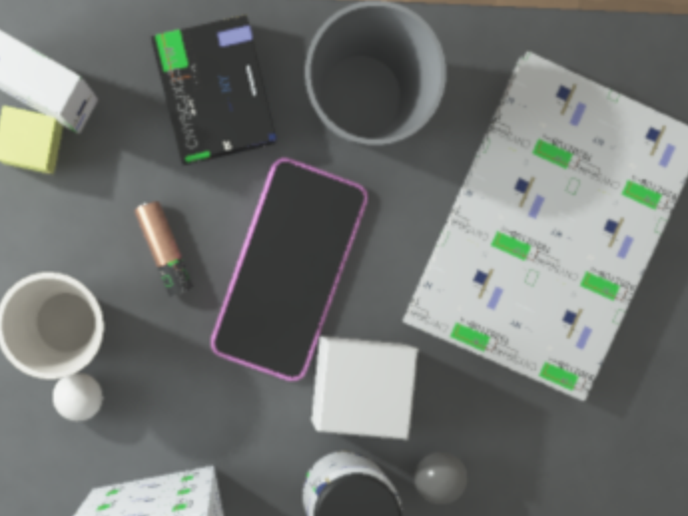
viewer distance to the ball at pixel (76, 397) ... 76.5 centimetres
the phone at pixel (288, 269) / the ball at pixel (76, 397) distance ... 17.1 centimetres
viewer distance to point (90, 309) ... 79.6 centimetres
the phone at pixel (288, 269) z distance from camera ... 80.6 centimetres
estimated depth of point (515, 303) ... 80.9 centimetres
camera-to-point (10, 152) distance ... 76.4 centimetres
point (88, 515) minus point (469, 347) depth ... -10.9 centimetres
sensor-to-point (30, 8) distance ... 80.2 centimetres
